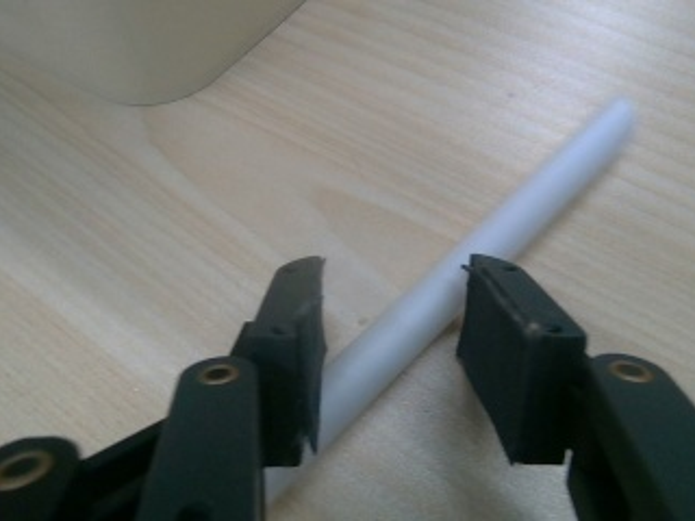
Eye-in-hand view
**Where along the depth axis is pixel (209, 322), counting from the camera? Reply in plain English.**
The camera is 4.6 inches from pixel (209, 322).

**Please report the distance between the lens and the white tube at pixel (498, 233). Reply in plain English.**
Around 4.7 inches.

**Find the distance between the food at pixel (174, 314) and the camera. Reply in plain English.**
I can't see the food here.

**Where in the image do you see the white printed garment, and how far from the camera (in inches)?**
I can't find the white printed garment in this picture.

**What is the direct line distance between pixel (90, 33) and pixel (140, 270)? Reply in plain English.**
Straight line: 2.6 inches.

